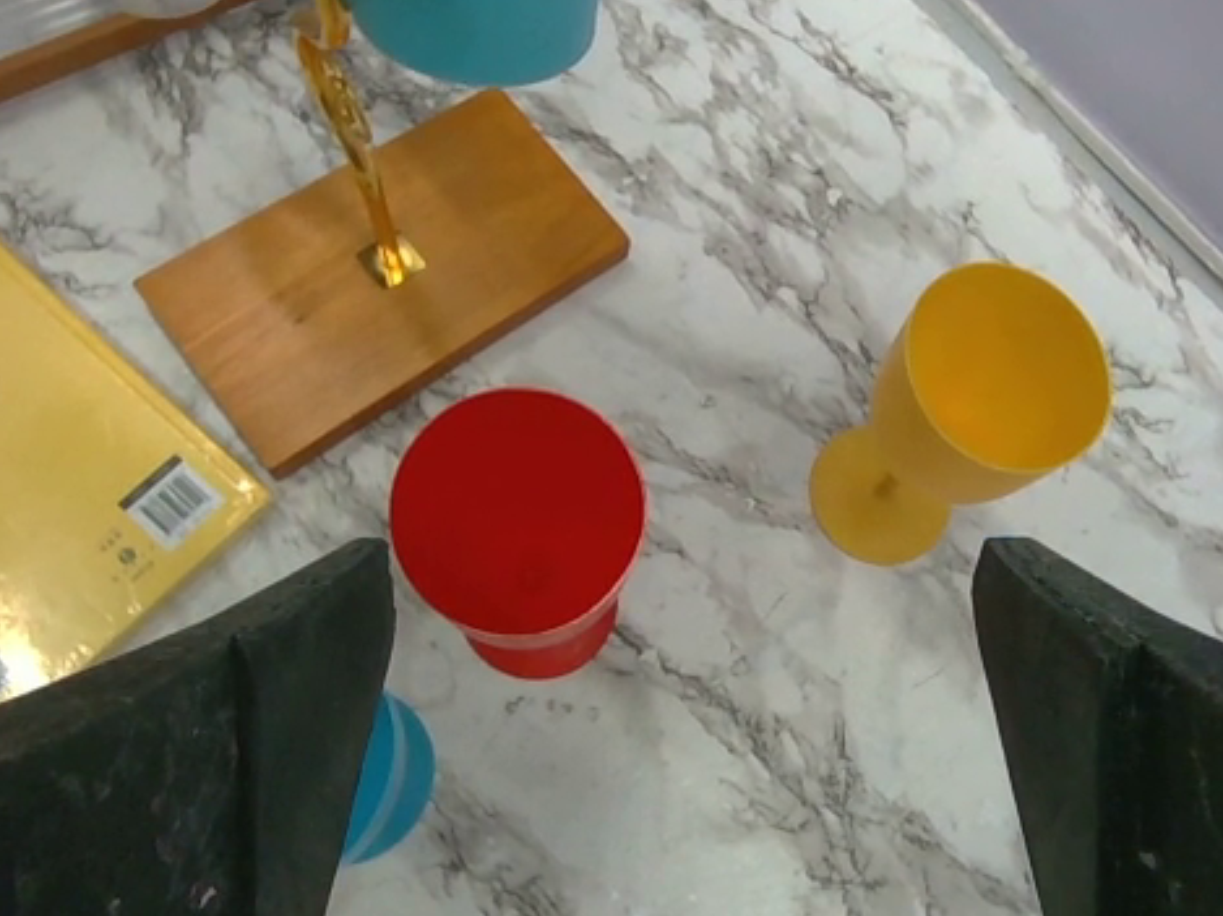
To grasp the barcode sticker seen at 173,502, the gripper must open about 3.1 cm.
The camera sees the yellow goblet at a depth of 43.3 cm.
The yellow booklet has a depth from the camera of 45.3 cm.
